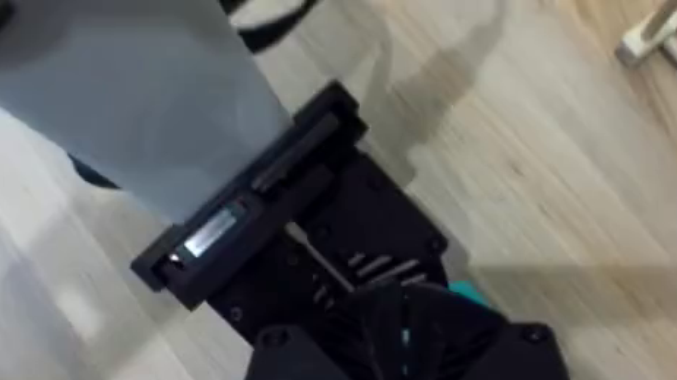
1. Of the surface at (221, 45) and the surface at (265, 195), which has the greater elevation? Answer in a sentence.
It's the surface at (221, 45).
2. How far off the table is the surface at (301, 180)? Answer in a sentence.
Its height is 5.4 inches.
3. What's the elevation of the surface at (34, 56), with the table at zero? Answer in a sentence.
It's 8.9 inches up.
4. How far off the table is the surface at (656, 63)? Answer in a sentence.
It's 0.0 inches up.
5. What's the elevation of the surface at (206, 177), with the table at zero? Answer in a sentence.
Its height is 6.1 inches.
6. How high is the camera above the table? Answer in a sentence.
It's 12.8 inches up.
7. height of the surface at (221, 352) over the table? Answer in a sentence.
It's 0.0 inches up.
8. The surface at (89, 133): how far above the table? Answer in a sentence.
Its height is 7.8 inches.
